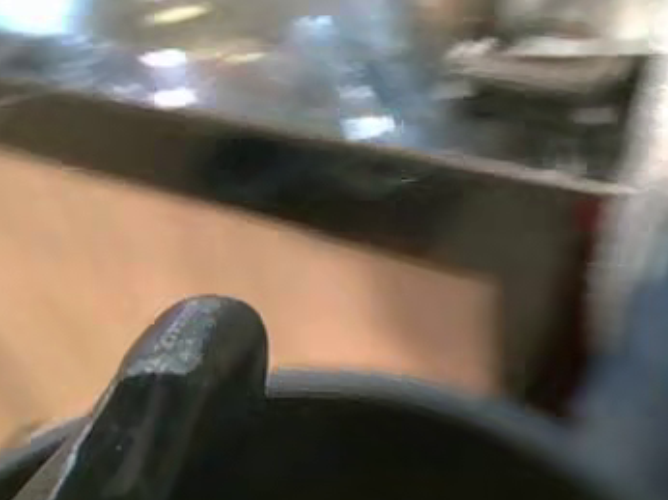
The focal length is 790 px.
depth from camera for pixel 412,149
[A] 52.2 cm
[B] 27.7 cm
A
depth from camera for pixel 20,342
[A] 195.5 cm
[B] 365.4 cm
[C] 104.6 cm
C
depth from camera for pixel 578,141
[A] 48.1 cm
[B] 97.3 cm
A
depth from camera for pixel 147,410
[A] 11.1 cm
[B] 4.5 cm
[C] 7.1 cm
C
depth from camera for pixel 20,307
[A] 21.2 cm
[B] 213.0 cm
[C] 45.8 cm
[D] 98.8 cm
D
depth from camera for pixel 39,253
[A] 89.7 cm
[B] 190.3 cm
A
